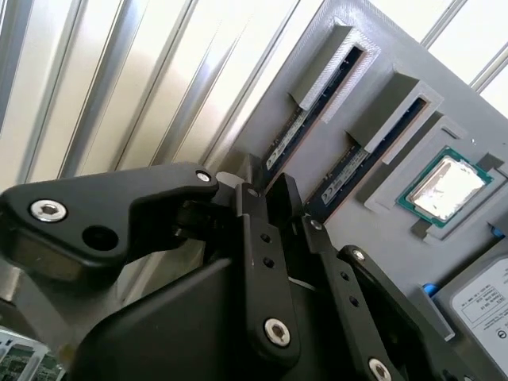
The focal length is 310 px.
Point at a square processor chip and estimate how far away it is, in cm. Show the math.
Location: (450, 180)
Endpoints: (418, 214), (469, 163)
Size in the image = sqrt((469 - 418)^2 + (214 - 163)^2) = 72 px
Physical size: about 3.6 cm
Distance = focal length * physical size / size in the image = 310 * 3.6 / 72 = 15.5 cm
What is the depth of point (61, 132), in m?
0.156
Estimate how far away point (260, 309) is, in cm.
6.6
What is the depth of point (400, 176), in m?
0.161
